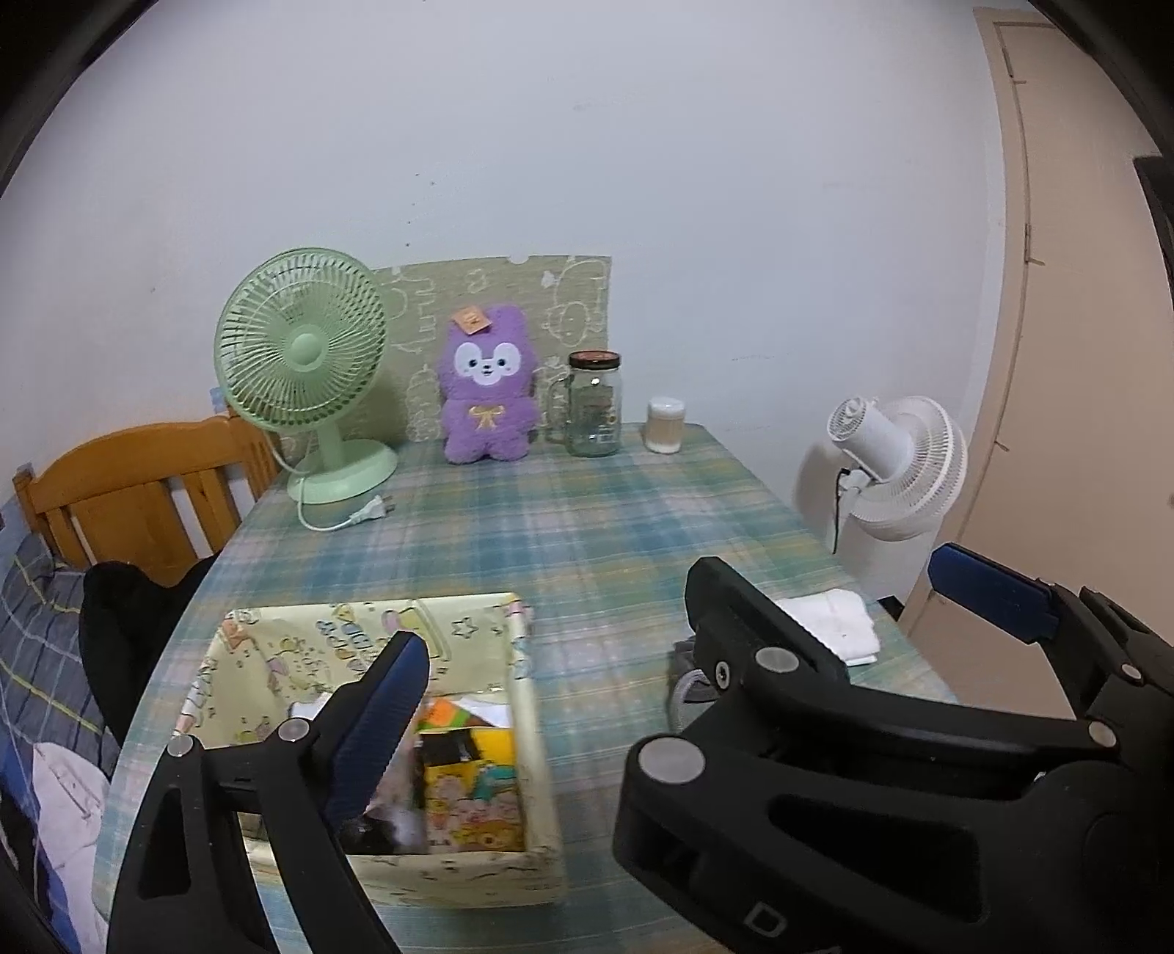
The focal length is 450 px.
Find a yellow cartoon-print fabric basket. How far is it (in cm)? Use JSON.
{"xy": [527, 708], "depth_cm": 18.8}
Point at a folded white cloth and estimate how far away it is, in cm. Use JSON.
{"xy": [844, 624], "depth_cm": 32.5}
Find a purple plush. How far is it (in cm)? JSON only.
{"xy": [489, 386], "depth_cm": 58.4}
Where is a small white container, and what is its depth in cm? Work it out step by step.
Location: (665, 426)
Edges: (659, 454), (670, 397)
Size in pixels = √((670 − 659)² + (454 − 397)²) = 58 px
True size ≈ 8.6 cm
Distance from the camera = focal length × true size / size in pixels = 450 × 8.6 / 58 = 66.7 cm
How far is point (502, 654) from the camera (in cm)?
26.3
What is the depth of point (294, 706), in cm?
25.5
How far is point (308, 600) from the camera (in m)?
0.37
